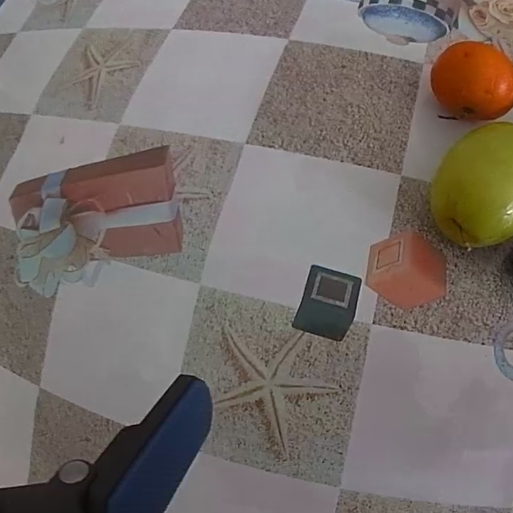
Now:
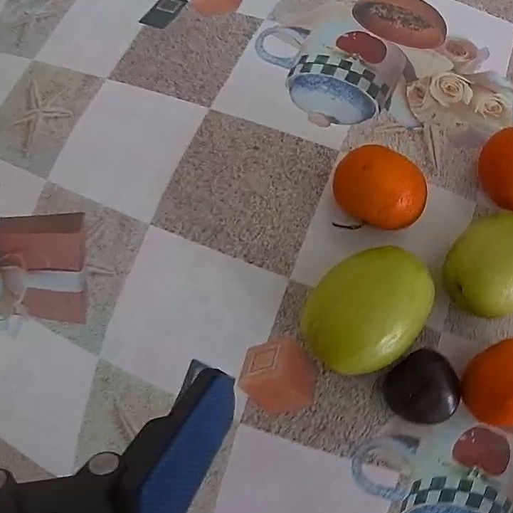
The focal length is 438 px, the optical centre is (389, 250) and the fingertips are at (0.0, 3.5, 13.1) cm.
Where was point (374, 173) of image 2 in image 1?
[476, 59]
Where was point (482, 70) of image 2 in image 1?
out of view
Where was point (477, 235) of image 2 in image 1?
out of view
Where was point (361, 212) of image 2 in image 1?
[465, 99]
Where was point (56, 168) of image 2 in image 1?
[129, 112]
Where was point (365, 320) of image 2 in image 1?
[504, 177]
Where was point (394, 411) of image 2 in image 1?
out of view
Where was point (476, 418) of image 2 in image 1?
out of view
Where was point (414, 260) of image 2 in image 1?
out of view
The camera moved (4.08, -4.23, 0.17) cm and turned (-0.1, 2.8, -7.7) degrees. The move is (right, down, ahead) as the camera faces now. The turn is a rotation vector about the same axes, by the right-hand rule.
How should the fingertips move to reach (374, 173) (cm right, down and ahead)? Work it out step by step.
Same point in image 1: (476, 59)
Lens distortion: too large to triangulate
Depth: about 15.7 cm
Right of the camera = (x - centre x) * depth / focal length = (374 - 389) * 15.7 / 438 = -0.5 cm
Down from the camera = (y - centre y) * depth / focal length = (173 - 250) * 15.7 / 438 = -2.8 cm
From the fingertips = (right, down, depth) - fingertips = (-0.5, -2.8, 15.7) - (0.0, 3.5, 13.1) = (-0.5, -6.3, 2.6) cm
Would the fingertips close on that exact spot? no
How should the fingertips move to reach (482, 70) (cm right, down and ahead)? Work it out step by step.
Same point in image 1: out of view, so can't triangulate
Depth: about 22.0 cm
Right of the camera: about 5.1 cm
Down from the camera: about -9.8 cm
From the fingertips = (right, down, depth) - fingertips = (5.1, -9.8, 22.0) - (0.0, 3.5, 13.1) = (5.1, -13.3, 8.9) cm
Would the fingertips close on that exact spot? no
